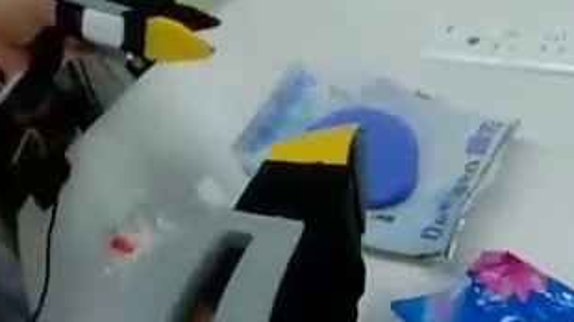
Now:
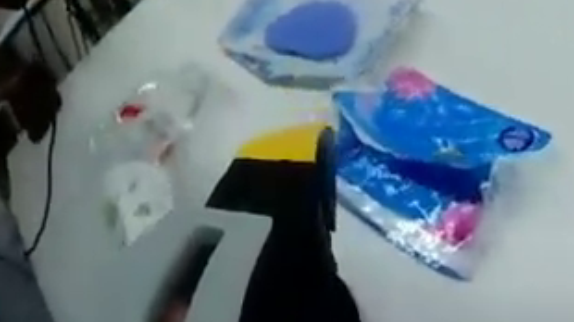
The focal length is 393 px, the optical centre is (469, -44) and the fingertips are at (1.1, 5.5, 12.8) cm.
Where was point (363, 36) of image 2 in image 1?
[431, 175]
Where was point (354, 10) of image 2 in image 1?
[414, 125]
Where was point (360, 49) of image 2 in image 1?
[428, 202]
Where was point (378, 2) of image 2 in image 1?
[447, 121]
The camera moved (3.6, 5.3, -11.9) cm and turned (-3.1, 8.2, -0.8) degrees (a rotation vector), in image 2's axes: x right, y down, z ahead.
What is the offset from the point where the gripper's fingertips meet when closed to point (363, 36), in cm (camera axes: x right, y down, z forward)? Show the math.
In image 1: (431, 175)
Lens distortion: too large to triangulate
Depth: about 33.0 cm
Right of the camera: about -9.3 cm
Down from the camera: about 7.0 cm
From the fingertips = (right, down, depth) - fingertips = (-9.3, 7.0, 33.0) - (1.1, 5.5, 12.8) = (-10.4, 1.5, 20.2) cm
Between the fingers? no
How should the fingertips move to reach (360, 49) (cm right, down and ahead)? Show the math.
In image 1: (428, 202)
Lens distortion: too large to triangulate
Depth: about 31.3 cm
Right of the camera: about -9.2 cm
Down from the camera: about 7.8 cm
From the fingertips = (right, down, depth) - fingertips = (-9.2, 7.8, 31.3) - (1.1, 5.5, 12.8) = (-10.3, 2.3, 18.5) cm
Between the fingers? no
